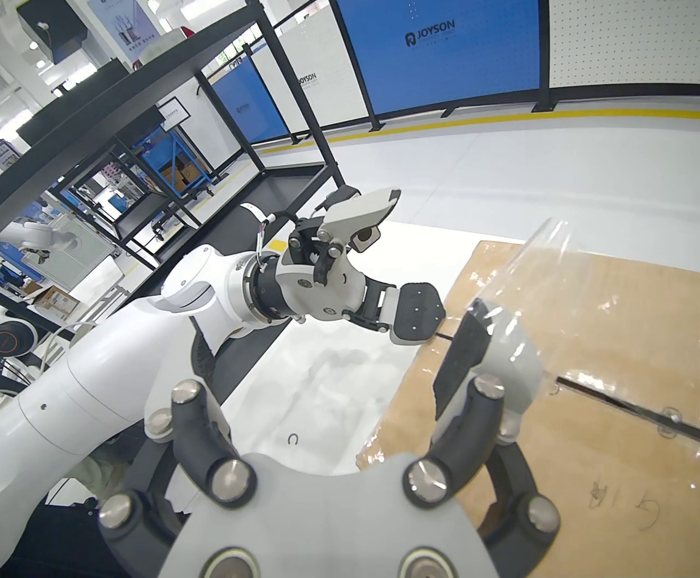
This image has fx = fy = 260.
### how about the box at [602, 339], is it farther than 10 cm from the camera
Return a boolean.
true

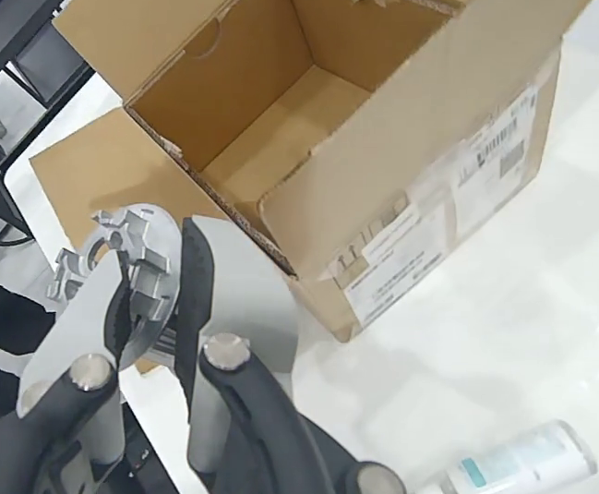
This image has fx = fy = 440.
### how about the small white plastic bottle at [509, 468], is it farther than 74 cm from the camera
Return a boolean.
false

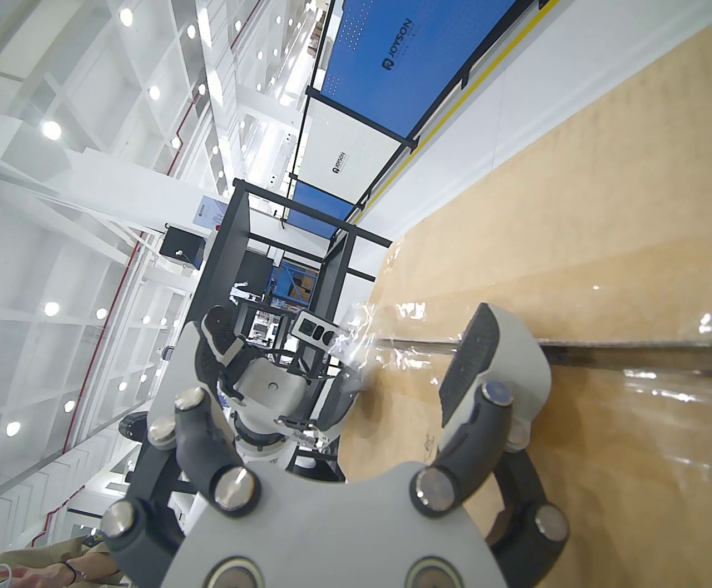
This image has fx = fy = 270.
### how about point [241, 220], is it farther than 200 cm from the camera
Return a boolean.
false

